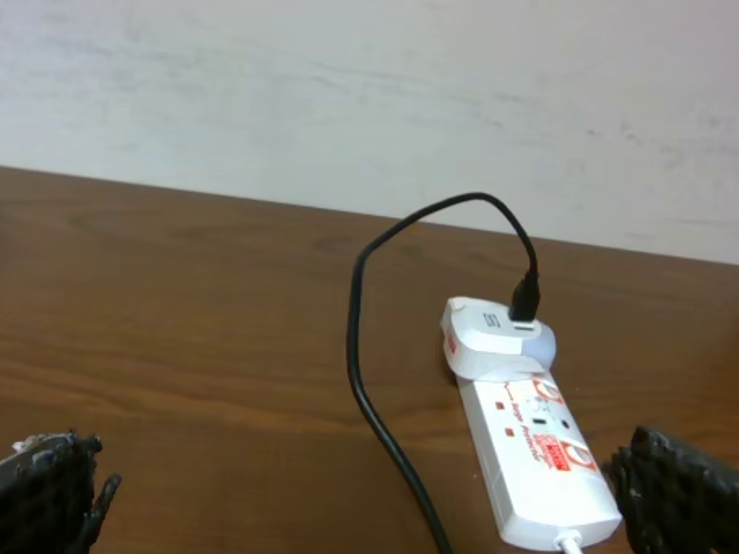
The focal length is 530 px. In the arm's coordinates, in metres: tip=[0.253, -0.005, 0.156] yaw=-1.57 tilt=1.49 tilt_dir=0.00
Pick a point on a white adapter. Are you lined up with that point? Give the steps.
White adapter: at (491, 332)
Going straight down, the gripper lands: below the image
Offset right in the image ~ 0.103 m
Offset up in the image ~ 0.219 m
Image right, in the arm's axes = (cos(yaw), sin(yaw)) = (cos(-1.57), sin(-1.57)) = (0.001, -1.000)
Image up, in the arm's axes = (-sin(yaw), cos(yaw)) = (1.000, 0.001)
Move = offset right * image right + offset up * image up = 0.103 * (0.001, -1.000) + 0.219 * (1.000, 0.001) = (0.219, -0.103) m
New position = tip + move = (0.253, -0.005) + (0.219, -0.103) = (0.472, -0.108) m
Distance to move = sqrt(0.219**2 + (-0.103)**2) = 0.242 m
Lined up (within 0.02 m)? 0.242 >= 0.02, so no
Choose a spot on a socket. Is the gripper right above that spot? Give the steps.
Socket: at (531, 439)
Going straight down, the gripper lands: below the image
Offset right in the image ~ 0.119 m
Offset up in the image ~ 0.155 m
Image right, in the arm's axes = (cos(yaw), sin(yaw)) = (cos(-1.57), sin(-1.57)) = (0.001, -1.000)
Image up, in the arm's axes = (-sin(yaw), cos(yaw)) = (1.000, 0.001)
Move = offset right * image right + offset up * image up = 0.119 * (0.001, -1.000) + 0.155 * (1.000, 0.001) = (0.155, -0.119) m
New position = tip + move = (0.253, -0.005) + (0.155, -0.119) = (0.408, -0.124) m
Distance to move = sqrt(0.155**2 + (-0.119)**2) = 0.195 m
Lined up (within 0.02 m)? 0.195 >= 0.02, so no
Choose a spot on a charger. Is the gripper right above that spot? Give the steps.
Charger: at (525, 299)
Going straight down, the gripper lands: below the image
Offset right in the image ~ 0.125 m
Offset up in the image ~ 0.234 m
Image right, in the arm's axes = (cos(yaw), sin(yaw)) = (cos(-1.57), sin(-1.57)) = (0.001, -1.000)
Image up, in the arm's axes = (-sin(yaw), cos(yaw)) = (1.000, 0.001)
Move = offset right * image right + offset up * image up = 0.125 * (0.001, -1.000) + 0.234 * (1.000, 0.001) = (0.234, -0.125) m
New position = tip + move = (0.253, -0.005) + (0.234, -0.125) = (0.487, -0.130) m
Distance to move = sqrt(0.234**2 + (-0.125)**2) = 0.265 m
Lined up (within 0.02 m)? 0.265 >= 0.02, so no
